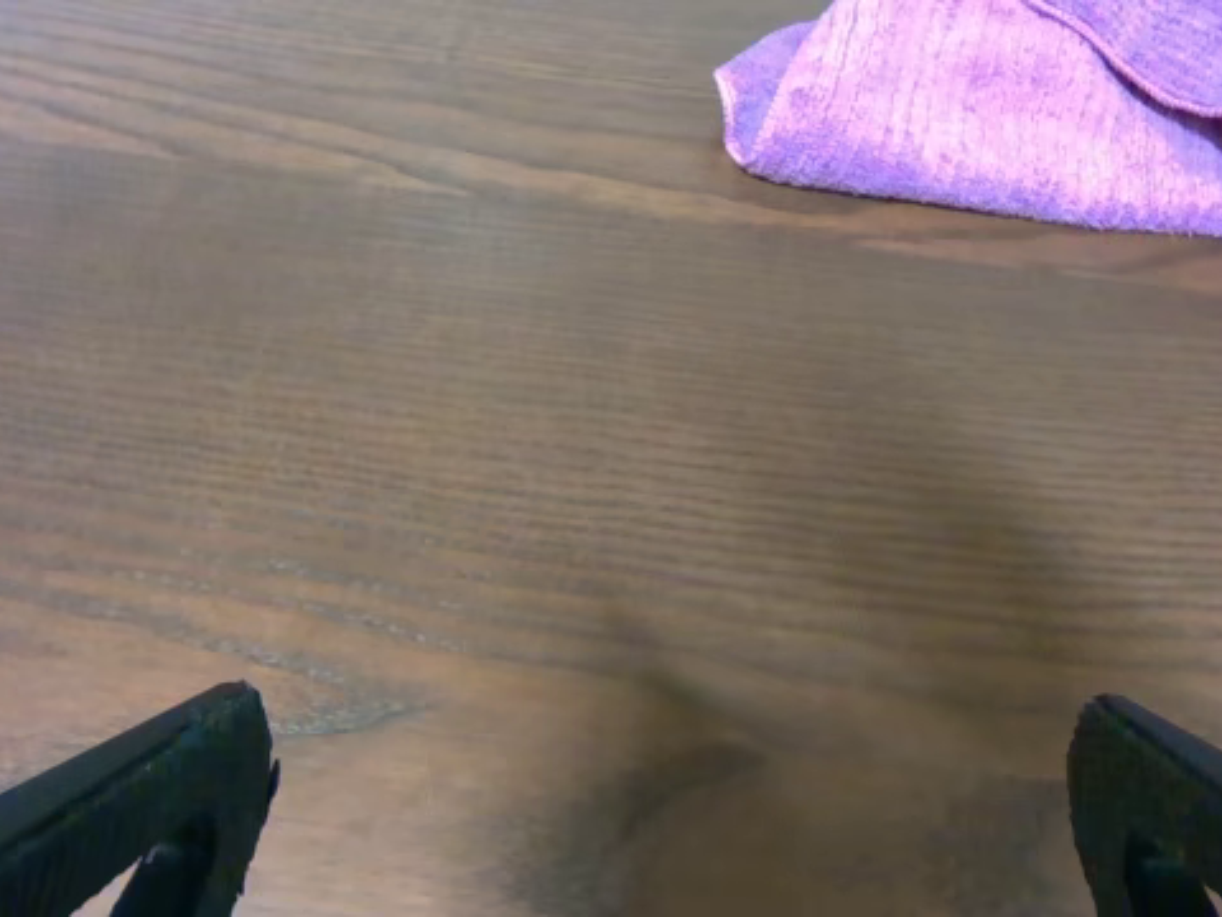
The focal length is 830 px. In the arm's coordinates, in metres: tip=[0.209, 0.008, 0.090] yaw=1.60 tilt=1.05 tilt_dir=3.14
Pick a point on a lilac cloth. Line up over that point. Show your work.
Lilac cloth: at (1146, 115)
Spot straight below the gripper: (636, 891)
Gap right in the picture ≈ 0.190 m
Gap up in the picture ≈ 0.264 m
Picture right, in the arm's axes = (cos(yaw), sin(yaw)) = (cos(1.60), sin(1.60)) = (-0.029, 1.000)
Picture up, in the arm's axes = (-sin(yaw), cos(yaw)) = (-1.000, -0.029)
Move = gap right × picture right + gap up × picture up = 0.190 × (-0.029, 1.000) + 0.264 × (-1.000, -0.029) = (-0.270, 0.182) m
Target = tip + move = (0.209, 0.008) + (-0.270, 0.182) = (-0.061, 0.190) m
Distance to move = √((-0.270)² + 0.182²) = 0.326 m
Lined up before the move (within 0.02 m)? 0.326 ≥ 0.02, so no
